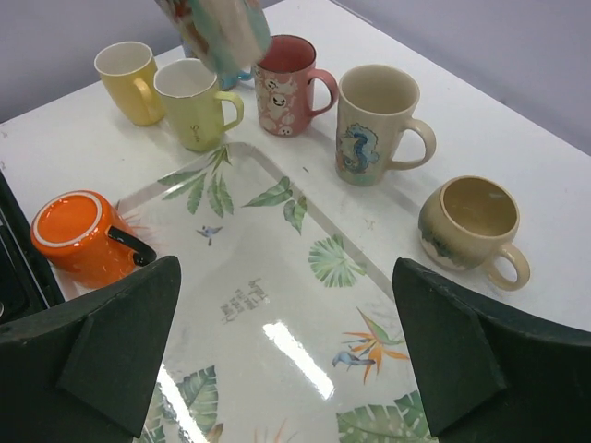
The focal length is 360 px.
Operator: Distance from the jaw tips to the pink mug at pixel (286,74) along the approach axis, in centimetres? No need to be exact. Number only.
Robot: 37
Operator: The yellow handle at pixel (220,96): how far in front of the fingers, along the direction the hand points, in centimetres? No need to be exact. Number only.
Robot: 35
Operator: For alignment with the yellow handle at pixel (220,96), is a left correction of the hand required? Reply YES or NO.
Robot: YES
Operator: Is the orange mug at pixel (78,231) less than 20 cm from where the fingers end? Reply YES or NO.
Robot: NO
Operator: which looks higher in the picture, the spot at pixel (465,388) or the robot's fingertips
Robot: the robot's fingertips
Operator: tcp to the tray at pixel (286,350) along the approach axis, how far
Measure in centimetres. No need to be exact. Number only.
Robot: 6
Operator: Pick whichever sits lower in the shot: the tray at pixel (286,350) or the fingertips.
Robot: the tray at pixel (286,350)
